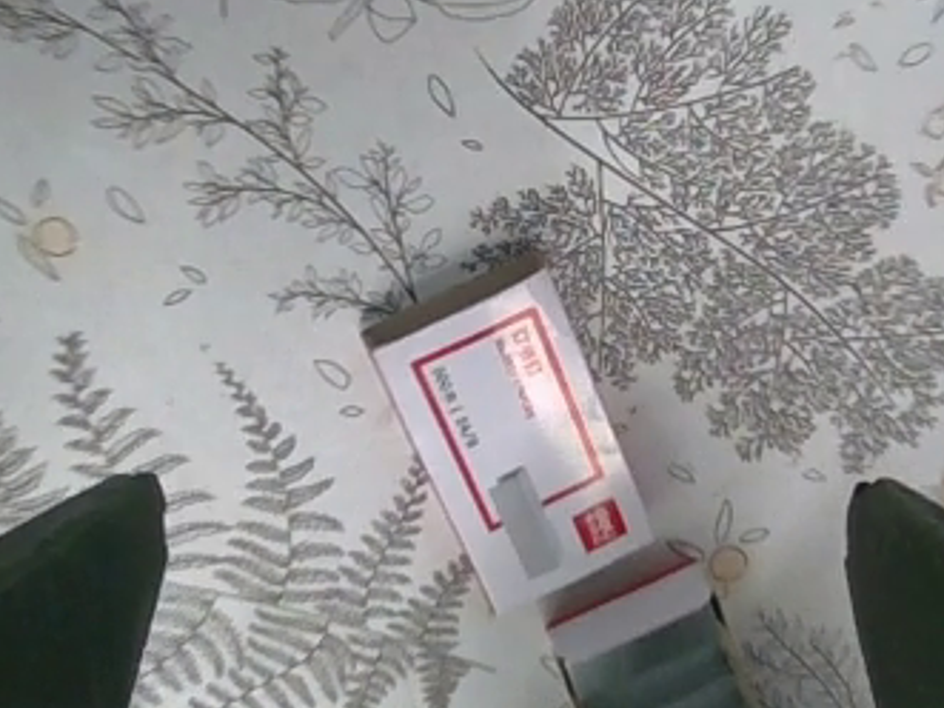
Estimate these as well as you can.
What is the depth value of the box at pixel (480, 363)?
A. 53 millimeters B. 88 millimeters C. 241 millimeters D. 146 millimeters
C. 241 millimeters
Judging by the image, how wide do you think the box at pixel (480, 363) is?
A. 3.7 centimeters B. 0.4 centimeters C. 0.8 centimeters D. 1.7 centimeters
A. 3.7 centimeters
